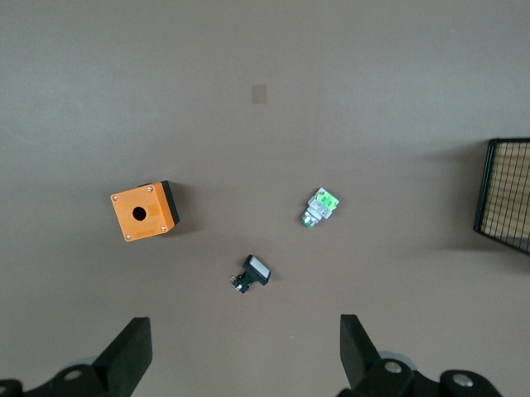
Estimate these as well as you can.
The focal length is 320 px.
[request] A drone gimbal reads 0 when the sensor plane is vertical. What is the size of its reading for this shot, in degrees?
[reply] 80
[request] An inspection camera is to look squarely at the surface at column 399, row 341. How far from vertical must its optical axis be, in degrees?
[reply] 0
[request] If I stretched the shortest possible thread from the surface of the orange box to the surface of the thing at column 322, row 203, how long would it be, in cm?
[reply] 20.3
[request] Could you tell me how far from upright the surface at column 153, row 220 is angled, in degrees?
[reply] 89
